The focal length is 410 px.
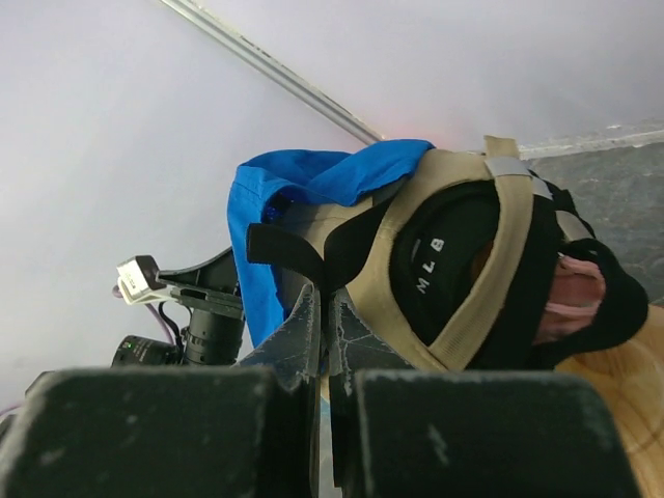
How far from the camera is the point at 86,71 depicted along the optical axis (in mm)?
799

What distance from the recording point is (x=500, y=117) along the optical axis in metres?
0.529

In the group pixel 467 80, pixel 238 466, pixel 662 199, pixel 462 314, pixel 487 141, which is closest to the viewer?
pixel 238 466

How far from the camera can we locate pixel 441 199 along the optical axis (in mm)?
190

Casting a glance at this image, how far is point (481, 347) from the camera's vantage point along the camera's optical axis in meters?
0.168

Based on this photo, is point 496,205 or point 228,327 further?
point 228,327

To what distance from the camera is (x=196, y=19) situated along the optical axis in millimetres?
819

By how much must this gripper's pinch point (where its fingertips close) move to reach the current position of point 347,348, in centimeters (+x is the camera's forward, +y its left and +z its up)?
(-6.2, -0.5, -0.4)

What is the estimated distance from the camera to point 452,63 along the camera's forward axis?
0.480m

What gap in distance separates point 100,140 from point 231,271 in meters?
0.627

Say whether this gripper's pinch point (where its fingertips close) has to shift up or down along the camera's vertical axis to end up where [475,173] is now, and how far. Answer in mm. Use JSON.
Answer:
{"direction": "up", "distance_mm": 54}

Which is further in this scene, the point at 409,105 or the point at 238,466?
the point at 409,105

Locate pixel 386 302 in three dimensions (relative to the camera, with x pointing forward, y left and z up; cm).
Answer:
(17.9, -2.4, -2.3)

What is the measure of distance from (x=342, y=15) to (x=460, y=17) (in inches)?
7.21

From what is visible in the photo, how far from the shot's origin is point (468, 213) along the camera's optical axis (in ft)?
0.606

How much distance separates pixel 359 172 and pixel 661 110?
1.061 feet

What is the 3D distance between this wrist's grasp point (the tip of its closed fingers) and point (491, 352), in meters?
0.075

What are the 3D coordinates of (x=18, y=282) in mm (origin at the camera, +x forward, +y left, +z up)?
(818, 640, -66)

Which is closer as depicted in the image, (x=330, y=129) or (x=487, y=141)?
(x=487, y=141)

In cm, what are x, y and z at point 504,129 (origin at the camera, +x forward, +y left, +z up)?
(55.1, -23.7, 16.6)

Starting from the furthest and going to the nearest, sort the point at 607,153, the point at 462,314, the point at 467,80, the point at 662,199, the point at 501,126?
the point at 501,126
the point at 467,80
the point at 607,153
the point at 662,199
the point at 462,314

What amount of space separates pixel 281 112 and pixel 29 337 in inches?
28.19

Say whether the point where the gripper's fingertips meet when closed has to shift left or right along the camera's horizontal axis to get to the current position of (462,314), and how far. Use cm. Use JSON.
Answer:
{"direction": "right", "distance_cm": 5.5}

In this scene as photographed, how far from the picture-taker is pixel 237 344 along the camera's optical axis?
1.393 ft

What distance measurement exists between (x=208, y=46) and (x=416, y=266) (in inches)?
33.32

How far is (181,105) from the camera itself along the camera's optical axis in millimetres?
849

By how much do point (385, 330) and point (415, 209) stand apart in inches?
2.30
